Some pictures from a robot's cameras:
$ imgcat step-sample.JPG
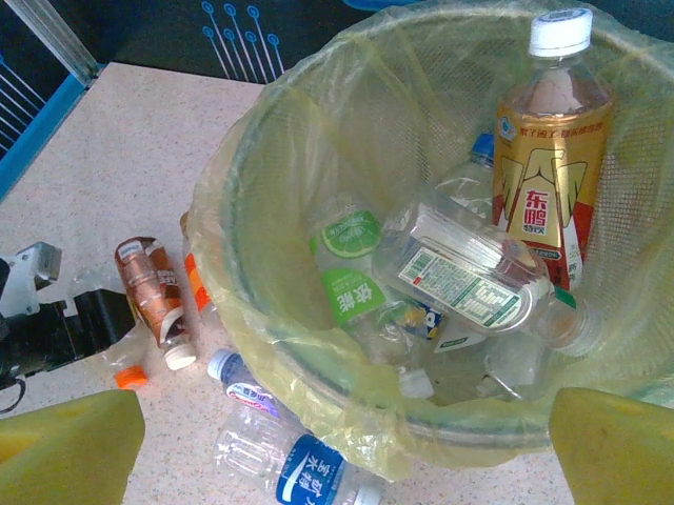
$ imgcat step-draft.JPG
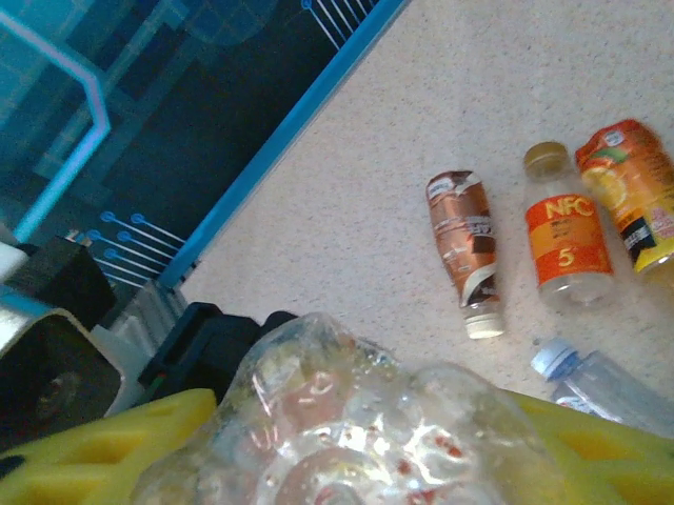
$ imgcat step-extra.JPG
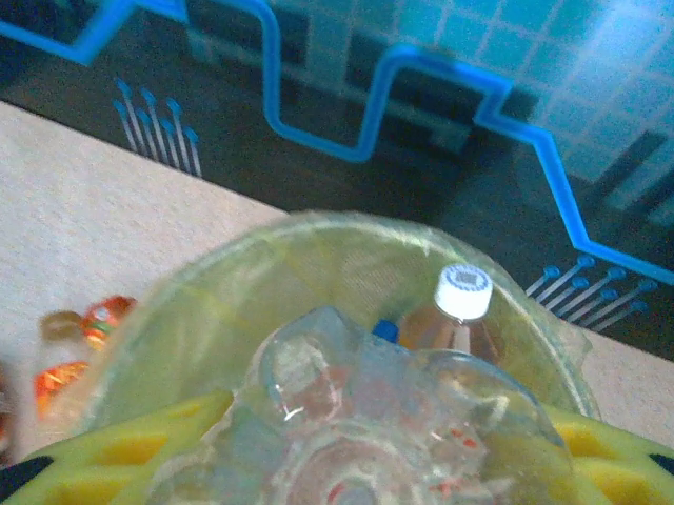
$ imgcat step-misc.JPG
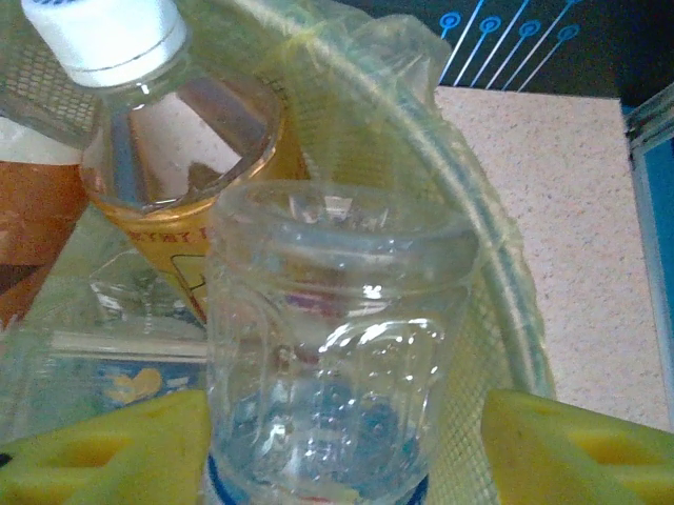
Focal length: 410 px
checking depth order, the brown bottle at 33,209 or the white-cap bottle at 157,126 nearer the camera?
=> The white-cap bottle
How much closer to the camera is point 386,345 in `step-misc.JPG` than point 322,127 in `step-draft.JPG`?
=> 0.549 meters
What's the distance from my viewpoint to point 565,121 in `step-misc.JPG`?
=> 0.448 meters
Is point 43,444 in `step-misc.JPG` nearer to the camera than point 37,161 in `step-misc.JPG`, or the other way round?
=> Point 43,444 in `step-misc.JPG`
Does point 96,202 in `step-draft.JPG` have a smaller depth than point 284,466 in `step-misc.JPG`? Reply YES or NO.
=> NO
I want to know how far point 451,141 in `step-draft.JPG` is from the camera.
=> 0.503 meters
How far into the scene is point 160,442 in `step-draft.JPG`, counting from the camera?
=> 0.067 meters
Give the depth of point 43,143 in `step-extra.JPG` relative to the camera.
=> 0.616 meters
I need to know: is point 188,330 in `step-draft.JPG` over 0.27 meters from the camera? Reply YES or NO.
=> NO
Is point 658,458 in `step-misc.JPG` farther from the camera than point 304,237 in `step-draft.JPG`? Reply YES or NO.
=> NO
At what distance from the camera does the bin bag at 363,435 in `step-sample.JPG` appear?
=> 0.159 meters
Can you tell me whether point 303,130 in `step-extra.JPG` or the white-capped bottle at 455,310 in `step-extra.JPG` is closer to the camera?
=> The white-capped bottle at 455,310 in `step-extra.JPG`
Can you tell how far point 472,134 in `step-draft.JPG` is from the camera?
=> 0.491 meters
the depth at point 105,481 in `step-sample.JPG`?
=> 0.080 meters
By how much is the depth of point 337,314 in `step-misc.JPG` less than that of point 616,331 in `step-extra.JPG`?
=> 0.471 meters
